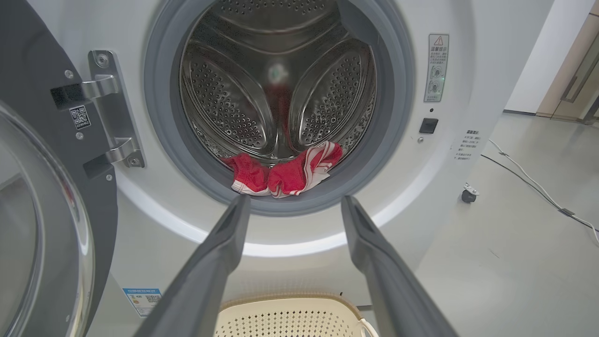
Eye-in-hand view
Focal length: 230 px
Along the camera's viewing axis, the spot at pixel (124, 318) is 46.1 cm out.
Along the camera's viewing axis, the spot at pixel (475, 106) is 28.0 cm out.
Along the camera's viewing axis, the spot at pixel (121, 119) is 25.7 cm out.
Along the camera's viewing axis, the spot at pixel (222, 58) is 55.4 cm out.
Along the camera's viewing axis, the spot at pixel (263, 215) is 35.9 cm out.
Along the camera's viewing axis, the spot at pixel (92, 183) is 22.2 cm out.
